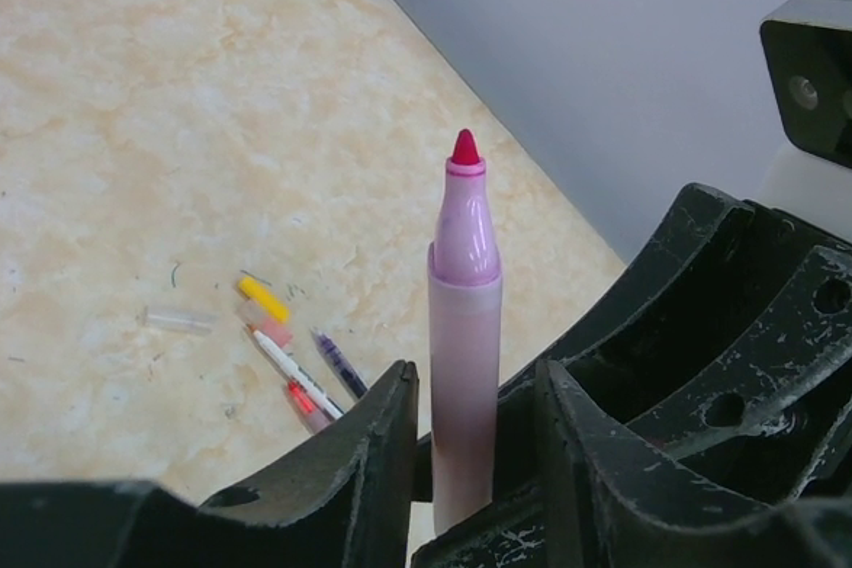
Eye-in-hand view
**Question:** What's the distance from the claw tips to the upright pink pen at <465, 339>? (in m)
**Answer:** 0.028 m

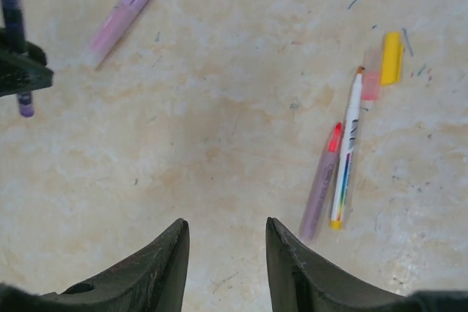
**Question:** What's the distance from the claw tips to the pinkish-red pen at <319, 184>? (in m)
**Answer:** 0.142 m

